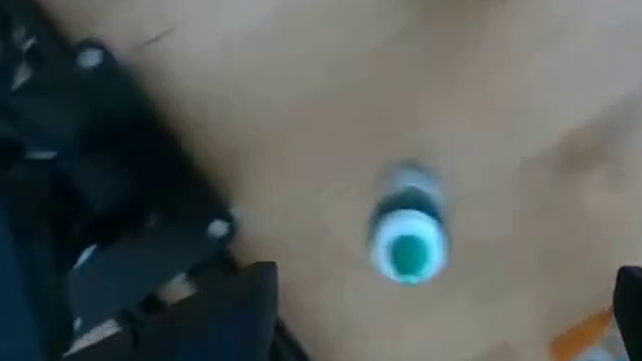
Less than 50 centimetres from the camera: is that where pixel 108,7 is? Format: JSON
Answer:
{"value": true}
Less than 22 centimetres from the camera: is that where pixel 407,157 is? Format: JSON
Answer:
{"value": false}
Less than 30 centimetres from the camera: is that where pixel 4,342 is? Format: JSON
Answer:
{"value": true}
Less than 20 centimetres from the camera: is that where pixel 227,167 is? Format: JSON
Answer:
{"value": false}
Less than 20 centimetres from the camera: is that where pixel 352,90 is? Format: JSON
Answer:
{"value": false}
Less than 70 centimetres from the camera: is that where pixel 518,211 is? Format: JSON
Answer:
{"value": true}
